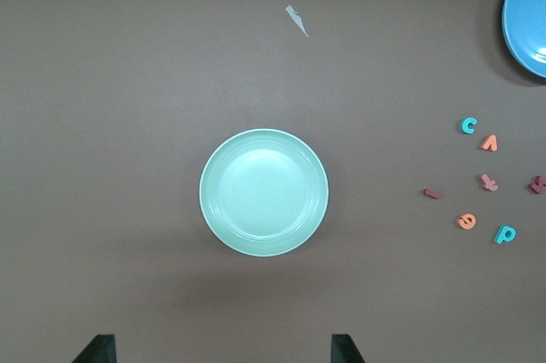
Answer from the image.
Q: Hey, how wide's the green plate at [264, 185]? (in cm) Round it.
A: The green plate at [264, 185] is roughly 20 cm across.
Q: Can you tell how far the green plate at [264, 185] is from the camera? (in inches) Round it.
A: The estimated depth of the green plate at [264, 185] from the camera is 23 in.
